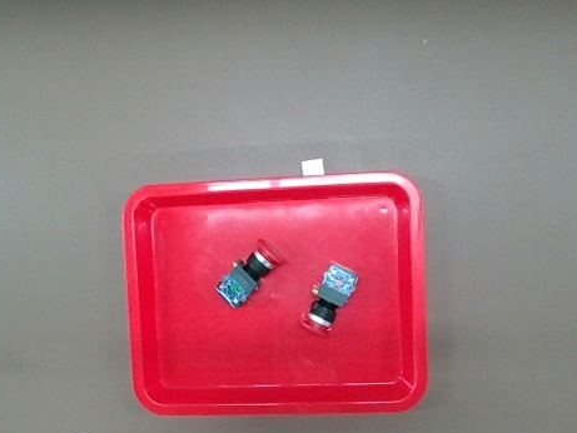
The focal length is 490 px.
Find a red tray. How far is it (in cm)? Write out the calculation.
Position in the image: (149, 336)
Edge pixels: (128, 300), (426, 291)
Apparent size = √((426 − 128)² + (300 − 291)²) = 298 px
Physical size ≈ 33.3 cm
Distance from the camera = focal length × physical size ÷ apparent size = 490 × 33.3 ÷ 298 = 54.8 cm
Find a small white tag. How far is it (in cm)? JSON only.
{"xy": [308, 165], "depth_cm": 55.3}
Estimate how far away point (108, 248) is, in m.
0.580
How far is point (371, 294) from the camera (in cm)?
55.4
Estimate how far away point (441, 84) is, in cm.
53.5
